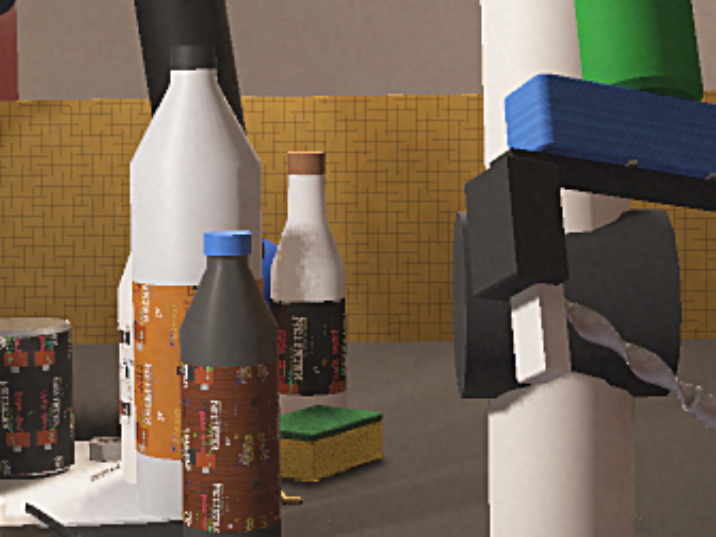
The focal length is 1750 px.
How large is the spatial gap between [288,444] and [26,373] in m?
0.196

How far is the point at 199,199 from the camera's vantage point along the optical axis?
1127mm

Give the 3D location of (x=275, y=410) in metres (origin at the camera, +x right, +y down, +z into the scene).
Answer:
(-0.051, 0.088, 1.084)

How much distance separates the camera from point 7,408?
4.128ft

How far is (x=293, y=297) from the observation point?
1378mm

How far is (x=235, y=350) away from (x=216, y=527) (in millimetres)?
110

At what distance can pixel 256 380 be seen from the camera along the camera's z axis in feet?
3.503

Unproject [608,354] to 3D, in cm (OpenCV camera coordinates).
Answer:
(12.0, 4.1, 84.6)

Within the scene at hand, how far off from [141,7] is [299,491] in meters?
0.483

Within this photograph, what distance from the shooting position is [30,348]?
125.6cm

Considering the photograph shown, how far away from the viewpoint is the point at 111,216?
190.6 cm

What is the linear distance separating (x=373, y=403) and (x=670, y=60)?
98.1cm

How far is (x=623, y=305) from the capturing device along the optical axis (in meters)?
0.840

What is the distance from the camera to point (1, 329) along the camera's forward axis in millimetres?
1260

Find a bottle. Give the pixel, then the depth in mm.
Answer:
[231,408], 1064 mm
